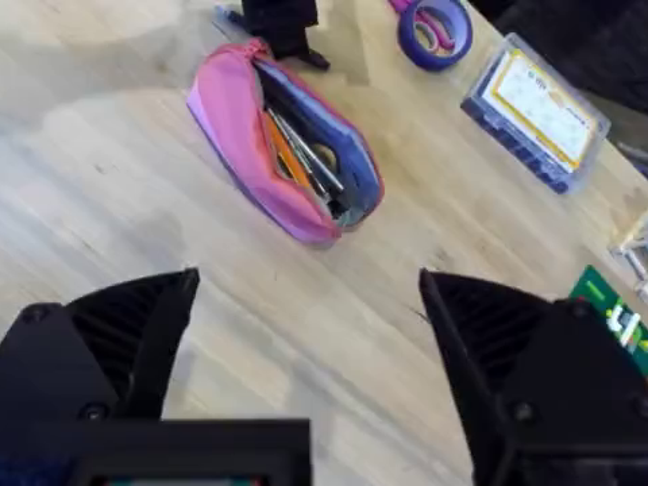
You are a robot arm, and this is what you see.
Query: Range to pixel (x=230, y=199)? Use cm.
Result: 51.2 cm
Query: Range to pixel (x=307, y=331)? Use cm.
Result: 51.4 cm
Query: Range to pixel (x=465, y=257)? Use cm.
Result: 60.9 cm
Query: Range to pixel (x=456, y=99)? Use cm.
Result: 65.9 cm
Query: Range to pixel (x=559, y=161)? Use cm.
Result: 65.2 cm
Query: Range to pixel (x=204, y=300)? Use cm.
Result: 48.1 cm
